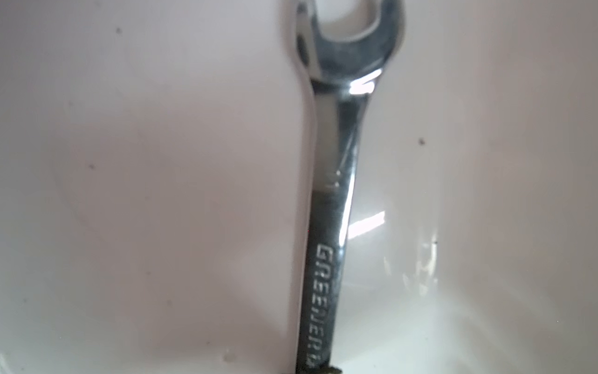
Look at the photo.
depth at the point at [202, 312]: 9 cm
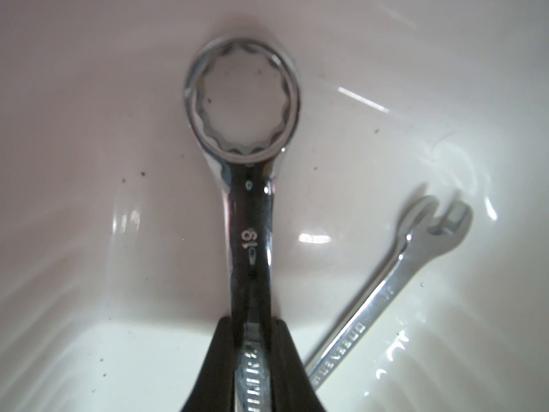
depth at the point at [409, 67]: 6 cm
